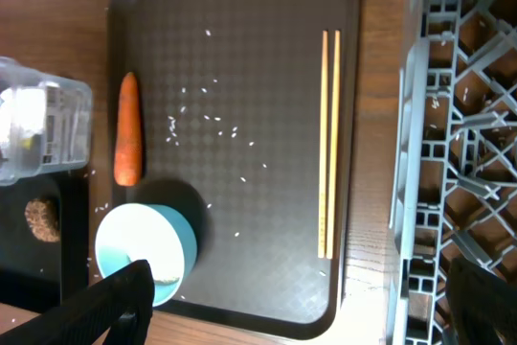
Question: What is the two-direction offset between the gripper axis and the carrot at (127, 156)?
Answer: 8.3 in left, then 2.6 in down

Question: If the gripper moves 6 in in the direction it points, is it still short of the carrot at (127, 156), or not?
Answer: yes

